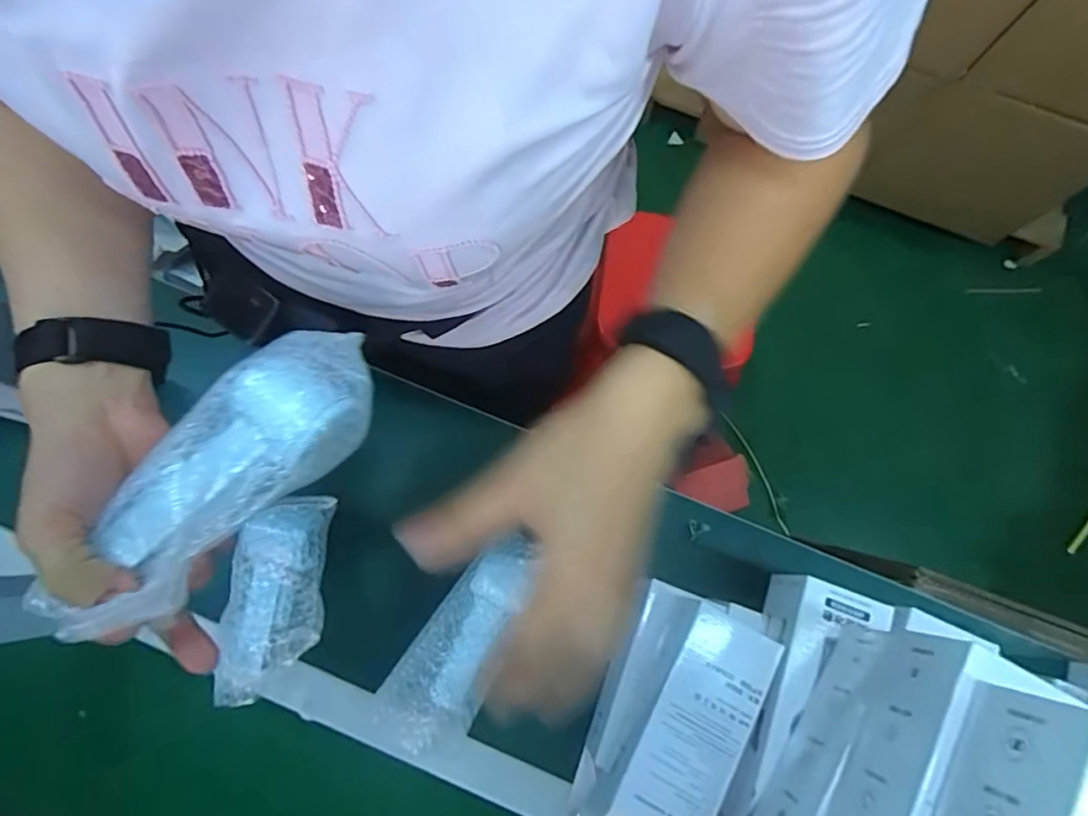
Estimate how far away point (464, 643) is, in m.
0.497
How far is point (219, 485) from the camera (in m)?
0.287
